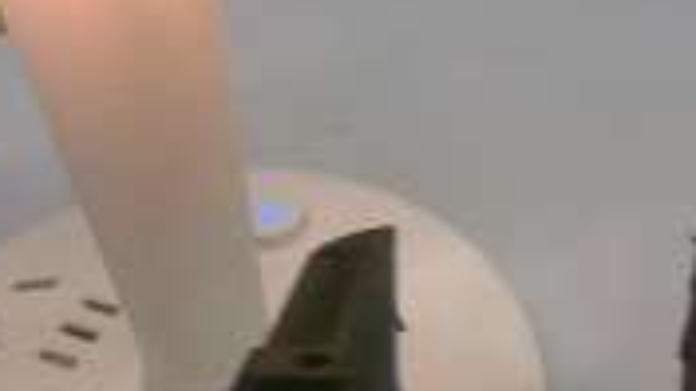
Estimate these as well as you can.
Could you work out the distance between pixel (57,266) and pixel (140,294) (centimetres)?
~5.4 cm
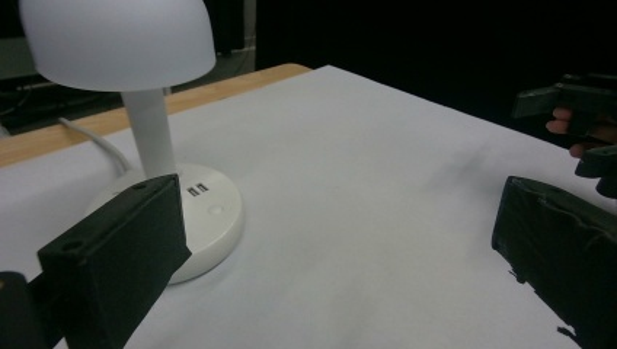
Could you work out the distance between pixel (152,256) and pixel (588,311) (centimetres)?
~9.4 cm
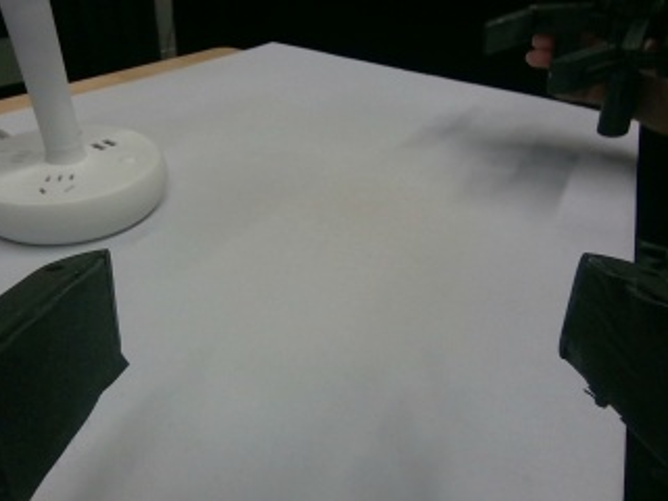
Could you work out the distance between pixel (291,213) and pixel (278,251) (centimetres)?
~4.4 cm
